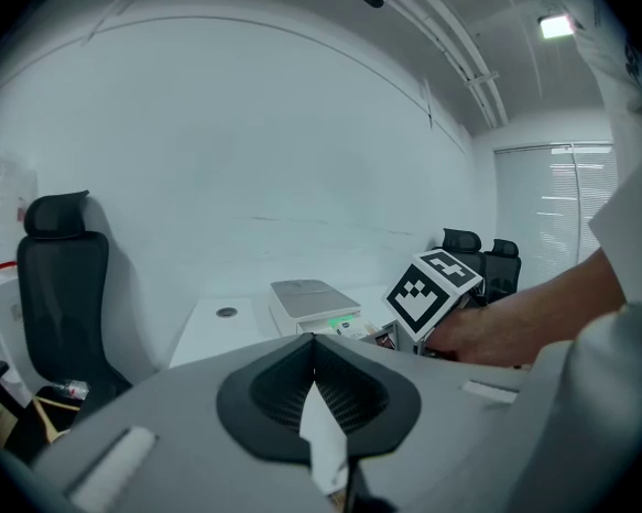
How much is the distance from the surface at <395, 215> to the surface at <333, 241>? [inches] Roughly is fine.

around 19 in

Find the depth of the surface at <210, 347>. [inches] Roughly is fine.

around 12 in

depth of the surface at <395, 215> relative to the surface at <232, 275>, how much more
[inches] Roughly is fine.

around 14 in

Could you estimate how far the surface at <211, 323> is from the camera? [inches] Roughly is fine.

around 16 in

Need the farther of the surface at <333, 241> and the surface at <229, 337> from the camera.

the surface at <333, 241>

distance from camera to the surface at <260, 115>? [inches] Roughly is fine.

around 21 in

